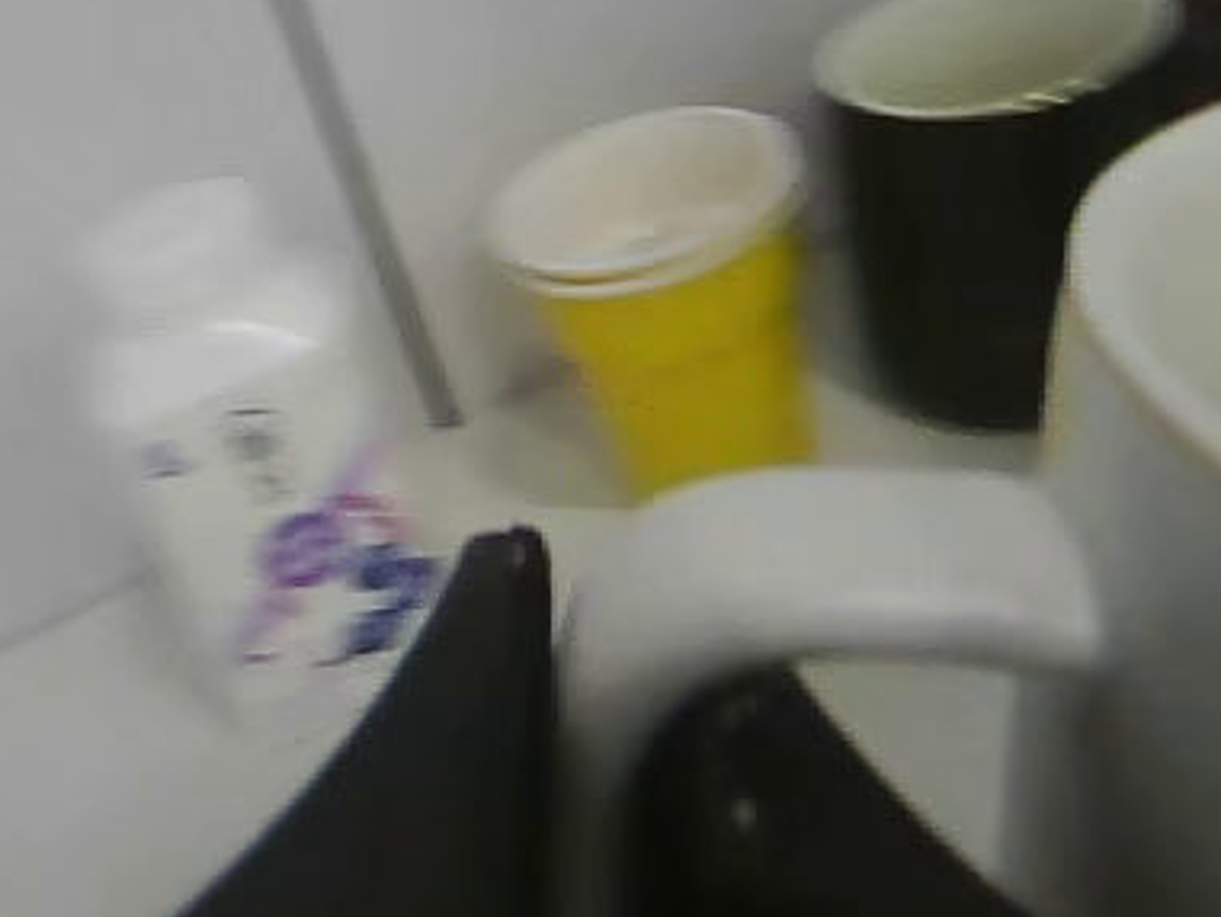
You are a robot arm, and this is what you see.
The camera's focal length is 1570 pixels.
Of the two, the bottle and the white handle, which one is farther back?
the bottle

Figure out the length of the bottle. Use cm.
12.4 centimeters

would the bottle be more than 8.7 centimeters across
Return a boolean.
false

